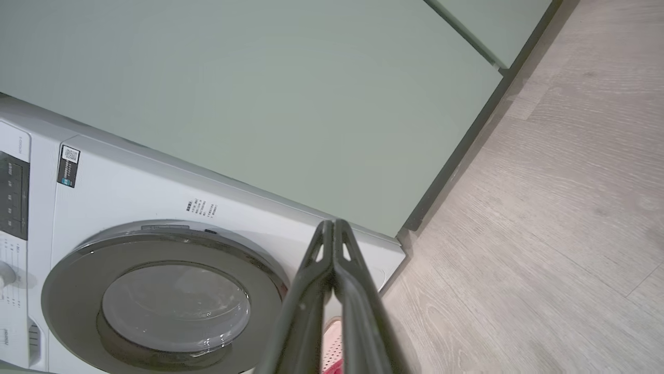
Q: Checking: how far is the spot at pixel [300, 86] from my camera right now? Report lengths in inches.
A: 16.9
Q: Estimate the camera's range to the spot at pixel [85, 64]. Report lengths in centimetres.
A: 34.3
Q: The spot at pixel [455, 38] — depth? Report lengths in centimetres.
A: 45.9
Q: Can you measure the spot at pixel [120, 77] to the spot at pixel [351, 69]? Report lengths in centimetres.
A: 35.9
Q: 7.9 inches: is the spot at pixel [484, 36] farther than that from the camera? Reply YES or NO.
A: YES
